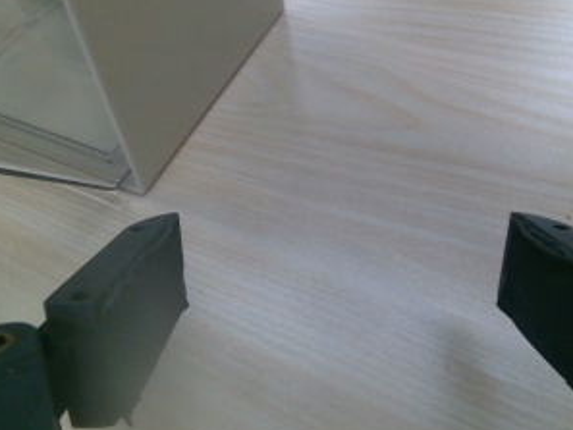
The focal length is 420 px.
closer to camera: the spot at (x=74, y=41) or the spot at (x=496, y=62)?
the spot at (x=496, y=62)

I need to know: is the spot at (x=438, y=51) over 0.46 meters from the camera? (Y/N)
N

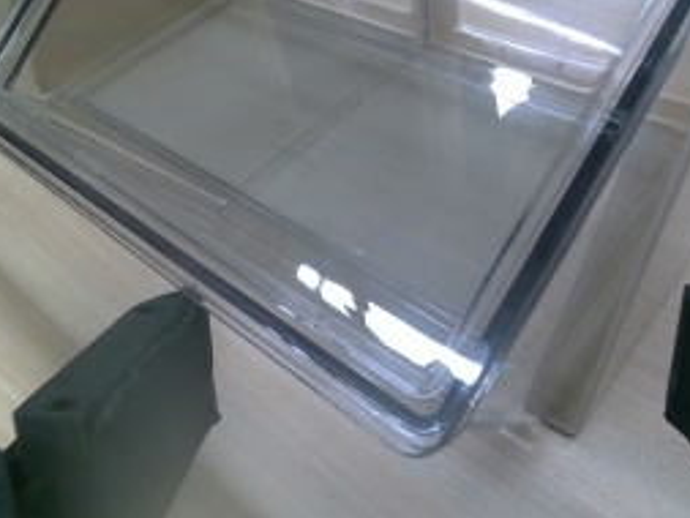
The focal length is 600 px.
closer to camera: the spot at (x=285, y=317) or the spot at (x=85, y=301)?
the spot at (x=285, y=317)

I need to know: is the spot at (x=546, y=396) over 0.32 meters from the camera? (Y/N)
N

